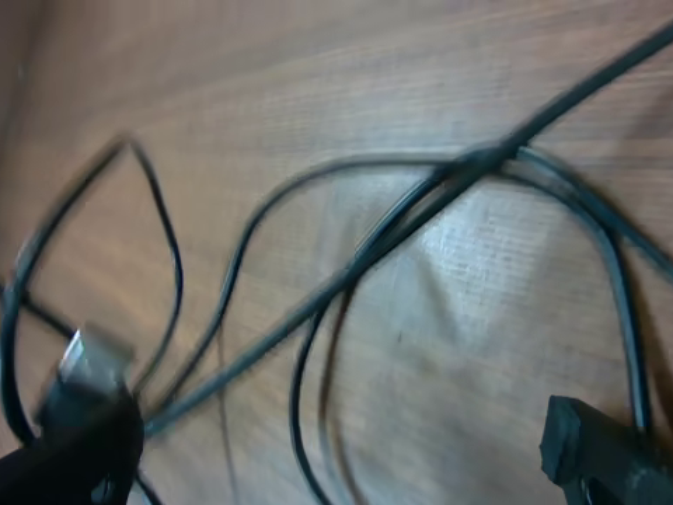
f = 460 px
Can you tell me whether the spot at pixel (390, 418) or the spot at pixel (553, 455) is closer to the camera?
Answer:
spot at pixel (553, 455)
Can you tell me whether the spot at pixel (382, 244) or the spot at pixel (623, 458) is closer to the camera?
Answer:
spot at pixel (623, 458)
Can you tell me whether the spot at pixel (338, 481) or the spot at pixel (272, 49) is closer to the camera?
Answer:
spot at pixel (338, 481)
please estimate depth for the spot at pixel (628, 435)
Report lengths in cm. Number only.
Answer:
7.3
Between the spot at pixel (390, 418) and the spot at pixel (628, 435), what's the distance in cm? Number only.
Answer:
7.4
